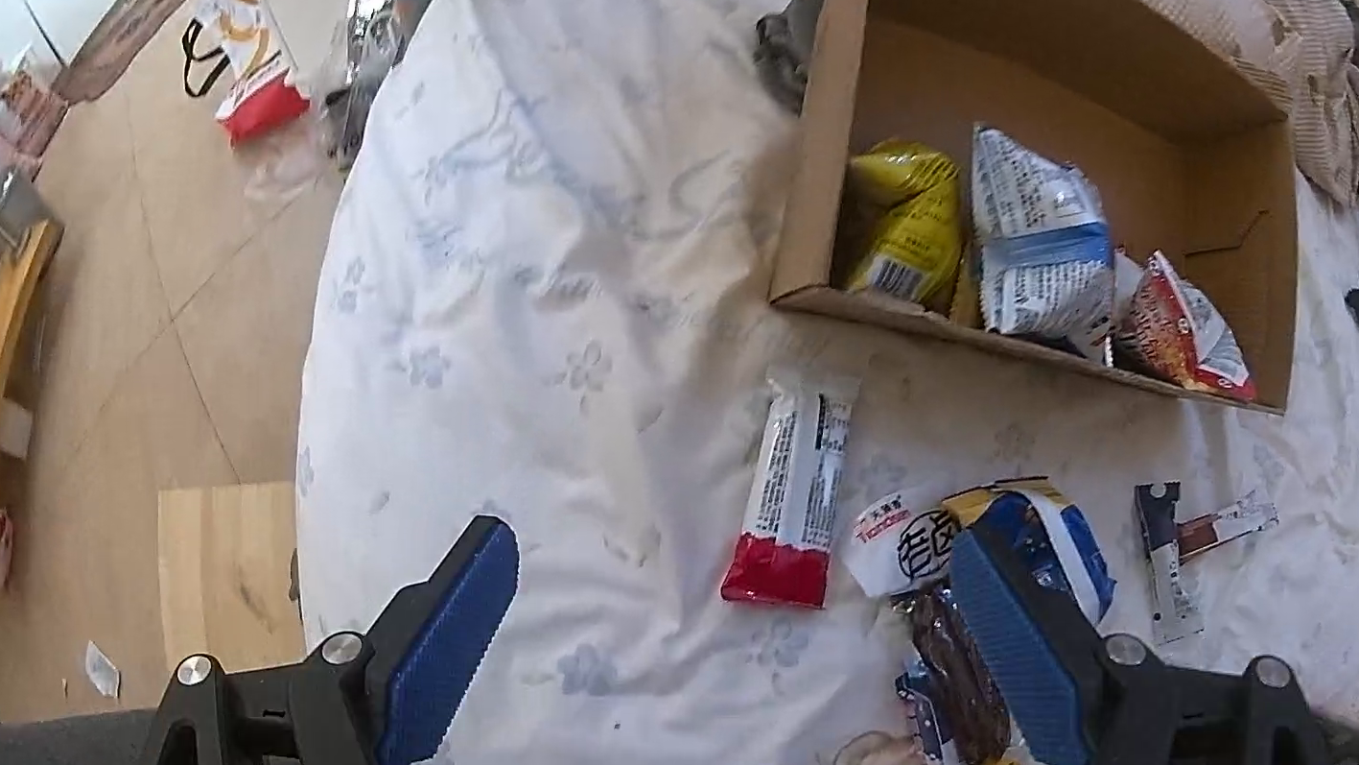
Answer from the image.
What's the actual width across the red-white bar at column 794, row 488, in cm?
~3.4 centimeters
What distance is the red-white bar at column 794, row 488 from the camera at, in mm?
~229 millimeters
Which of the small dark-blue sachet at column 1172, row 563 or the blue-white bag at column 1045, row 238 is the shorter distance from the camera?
The blue-white bag
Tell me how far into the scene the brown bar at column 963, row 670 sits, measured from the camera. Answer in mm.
~205 millimeters
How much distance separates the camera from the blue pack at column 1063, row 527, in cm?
~21.0 centimeters
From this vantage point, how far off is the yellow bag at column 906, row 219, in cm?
~22.0 centimeters
